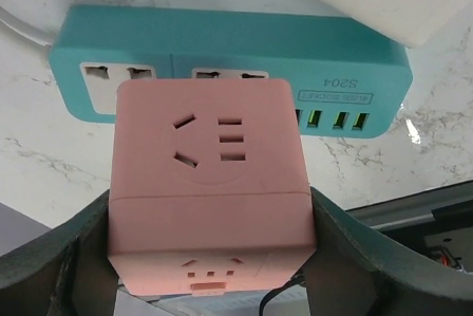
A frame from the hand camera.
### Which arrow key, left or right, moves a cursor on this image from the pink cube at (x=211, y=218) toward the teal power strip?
right

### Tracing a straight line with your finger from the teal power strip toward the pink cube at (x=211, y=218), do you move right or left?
left

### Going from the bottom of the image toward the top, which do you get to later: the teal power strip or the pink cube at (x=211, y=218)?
the teal power strip

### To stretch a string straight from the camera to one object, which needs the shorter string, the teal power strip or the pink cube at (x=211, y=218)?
the pink cube

